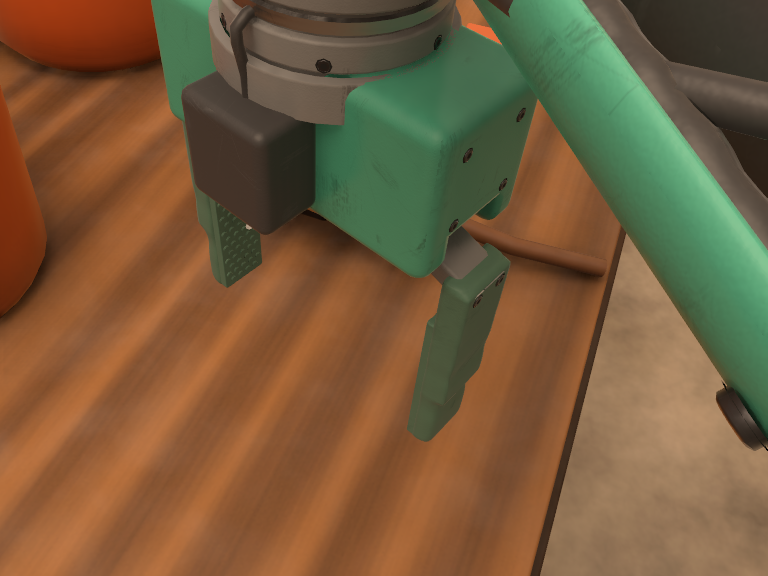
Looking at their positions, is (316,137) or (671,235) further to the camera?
(316,137)

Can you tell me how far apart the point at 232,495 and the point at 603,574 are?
0.930 meters

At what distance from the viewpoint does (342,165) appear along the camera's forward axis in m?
0.200

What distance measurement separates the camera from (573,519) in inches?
46.68

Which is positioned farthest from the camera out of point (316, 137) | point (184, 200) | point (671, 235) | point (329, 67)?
point (184, 200)

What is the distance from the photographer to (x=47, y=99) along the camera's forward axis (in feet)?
1.834

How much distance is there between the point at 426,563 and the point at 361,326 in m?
0.144

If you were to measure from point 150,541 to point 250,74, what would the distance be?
25.6 centimetres

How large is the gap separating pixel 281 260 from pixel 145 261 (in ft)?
0.279

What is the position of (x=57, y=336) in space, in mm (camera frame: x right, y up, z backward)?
(-189, -28, -425)

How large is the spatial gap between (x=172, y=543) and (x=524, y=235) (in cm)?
29.2

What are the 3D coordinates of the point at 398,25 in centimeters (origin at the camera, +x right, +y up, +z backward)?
(0.3, 6.3, -17.7)

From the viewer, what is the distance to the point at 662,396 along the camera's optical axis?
1.345 meters

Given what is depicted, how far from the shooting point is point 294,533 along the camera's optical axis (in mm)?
361

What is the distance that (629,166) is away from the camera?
5.6cm

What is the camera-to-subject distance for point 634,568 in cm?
114.2

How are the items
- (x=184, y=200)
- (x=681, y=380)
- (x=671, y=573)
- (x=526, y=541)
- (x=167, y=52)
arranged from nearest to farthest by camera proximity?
1. (x=167, y=52)
2. (x=526, y=541)
3. (x=184, y=200)
4. (x=671, y=573)
5. (x=681, y=380)

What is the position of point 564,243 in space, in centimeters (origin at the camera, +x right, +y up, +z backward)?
(12.2, 3.0, -49.8)

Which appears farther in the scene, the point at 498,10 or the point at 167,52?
the point at 167,52

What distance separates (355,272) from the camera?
47.0 centimetres

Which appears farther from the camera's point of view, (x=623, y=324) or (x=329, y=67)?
(x=623, y=324)

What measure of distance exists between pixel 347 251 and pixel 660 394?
1040 millimetres

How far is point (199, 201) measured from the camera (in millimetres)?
300
